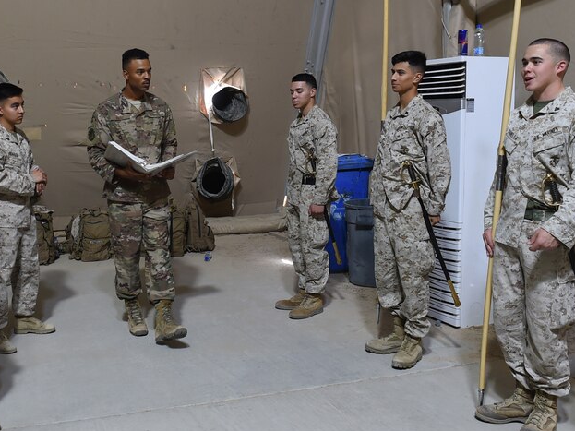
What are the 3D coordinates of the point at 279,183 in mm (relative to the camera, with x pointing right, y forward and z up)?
(-106, 7546, 384)

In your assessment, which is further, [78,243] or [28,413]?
[78,243]

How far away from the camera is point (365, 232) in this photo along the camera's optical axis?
5060mm

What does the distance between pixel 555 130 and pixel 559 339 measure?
86 cm

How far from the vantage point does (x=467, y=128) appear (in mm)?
3958

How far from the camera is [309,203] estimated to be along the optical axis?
14.3 ft

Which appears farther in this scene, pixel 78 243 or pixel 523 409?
pixel 78 243

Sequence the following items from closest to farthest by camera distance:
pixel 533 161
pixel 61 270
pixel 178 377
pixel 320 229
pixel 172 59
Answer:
1. pixel 533 161
2. pixel 178 377
3. pixel 320 229
4. pixel 61 270
5. pixel 172 59

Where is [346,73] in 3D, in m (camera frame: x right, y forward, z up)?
(0.61, 6.71, 1.49)

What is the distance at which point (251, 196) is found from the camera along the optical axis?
293 inches

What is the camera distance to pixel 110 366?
11.3ft

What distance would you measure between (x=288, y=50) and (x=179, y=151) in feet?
5.53

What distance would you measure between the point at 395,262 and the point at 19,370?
2.17 metres

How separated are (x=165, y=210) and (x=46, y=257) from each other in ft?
7.86

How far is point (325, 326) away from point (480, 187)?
1319 millimetres

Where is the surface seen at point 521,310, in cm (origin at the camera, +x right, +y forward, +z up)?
(100, 280, -41)

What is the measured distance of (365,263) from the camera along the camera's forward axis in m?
5.08

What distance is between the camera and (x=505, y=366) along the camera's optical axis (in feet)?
11.5

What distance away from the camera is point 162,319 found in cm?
381

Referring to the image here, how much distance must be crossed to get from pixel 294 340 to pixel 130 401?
1.21 metres

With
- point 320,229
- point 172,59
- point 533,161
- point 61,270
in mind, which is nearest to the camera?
point 533,161

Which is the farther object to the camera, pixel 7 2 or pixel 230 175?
pixel 230 175

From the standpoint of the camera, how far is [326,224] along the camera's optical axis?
4.37m
